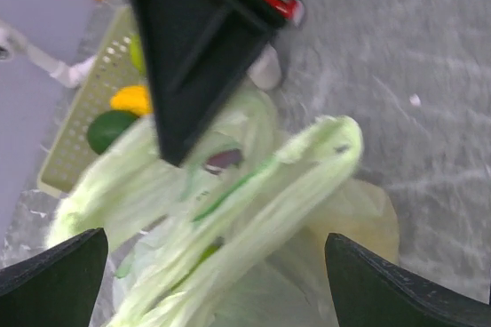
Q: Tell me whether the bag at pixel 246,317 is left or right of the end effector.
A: right
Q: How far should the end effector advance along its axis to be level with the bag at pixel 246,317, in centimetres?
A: 2.3
